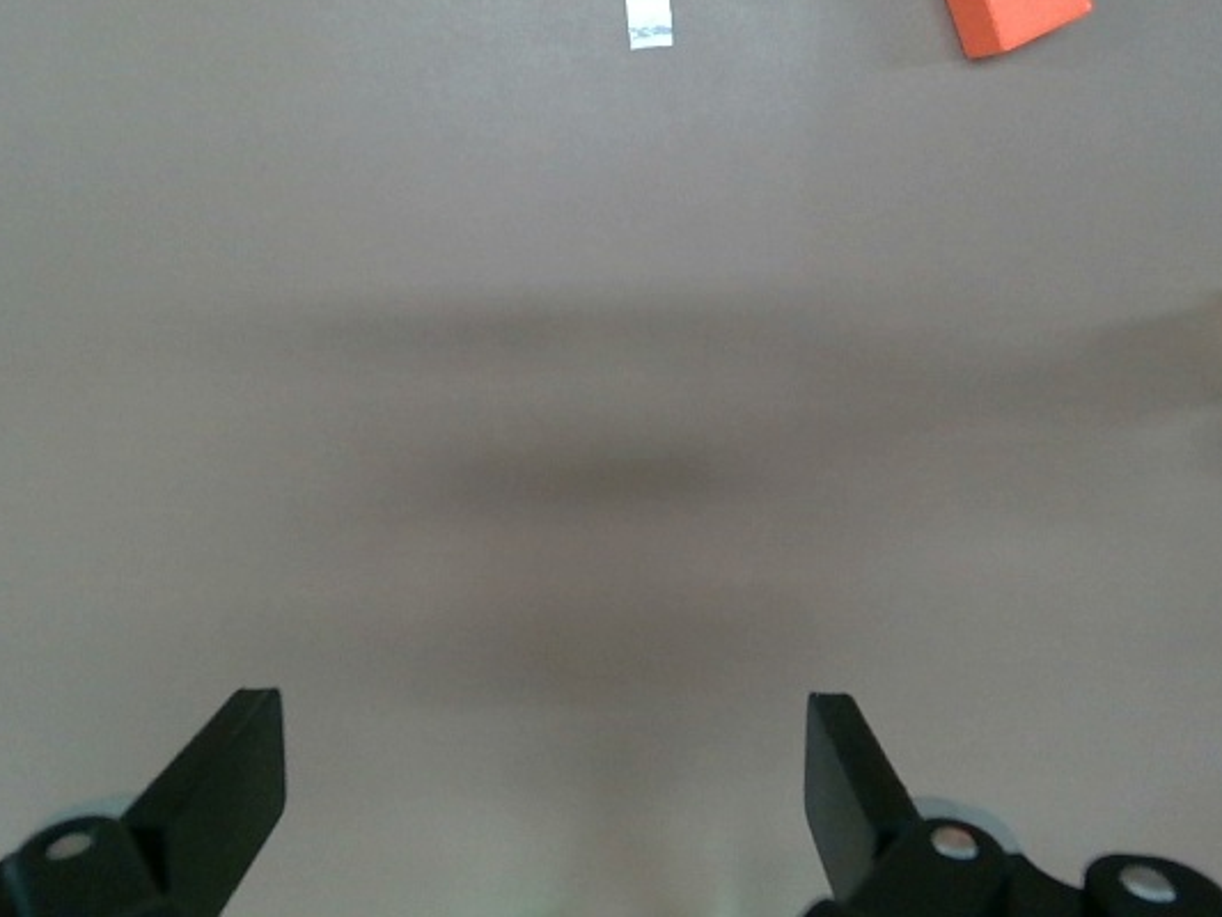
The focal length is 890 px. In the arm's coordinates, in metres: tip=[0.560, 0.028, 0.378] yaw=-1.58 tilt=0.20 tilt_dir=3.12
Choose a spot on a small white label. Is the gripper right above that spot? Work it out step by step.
Small white label: pixel (649, 19)
Where the gripper would land: (585, 300)
Error right in the picture ~ 0.040 m
Error up in the picture ~ 0.156 m
Picture right, in the arm's axes = (cos(yaw), sin(yaw)) = (cos(-1.58), sin(-1.58)) = (-0.009, -1.000)
Picture up, in the arm's axes = (-sin(yaw), cos(yaw)) = (1.000, -0.009)
Move = error right * picture right + error up * picture up = 0.040 * (-0.009, -1.000) + 0.156 * (1.000, -0.009) = (0.156, -0.041) m
Goal = tip + move = (0.560, 0.028) + (0.156, -0.041) = (0.716, -0.013) m
Distance to move = sqrt(0.156**2 + (-0.041)**2) = 0.161 m
Lined up (within 0.02 m)? 0.161 >= 0.02, so no
